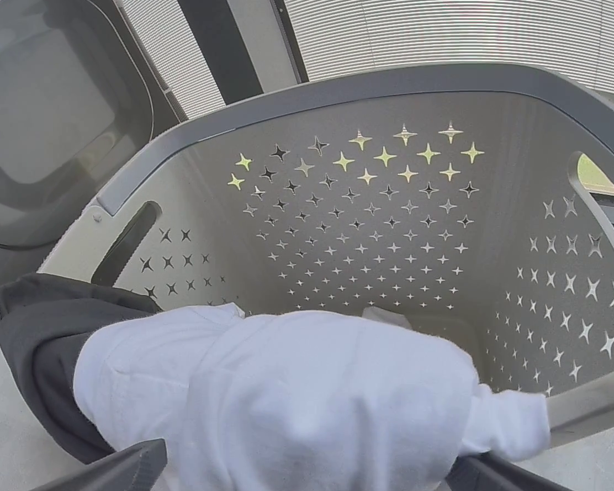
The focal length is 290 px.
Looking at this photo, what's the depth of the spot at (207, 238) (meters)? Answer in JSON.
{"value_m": 0.342}
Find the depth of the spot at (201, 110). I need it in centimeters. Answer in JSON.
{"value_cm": 49.9}
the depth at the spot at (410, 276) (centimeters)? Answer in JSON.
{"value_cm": 35.7}
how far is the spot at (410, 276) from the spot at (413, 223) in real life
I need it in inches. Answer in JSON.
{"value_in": 3.3}
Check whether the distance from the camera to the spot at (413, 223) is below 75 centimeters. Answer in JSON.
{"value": true}
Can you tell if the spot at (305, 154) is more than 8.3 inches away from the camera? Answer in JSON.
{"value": true}
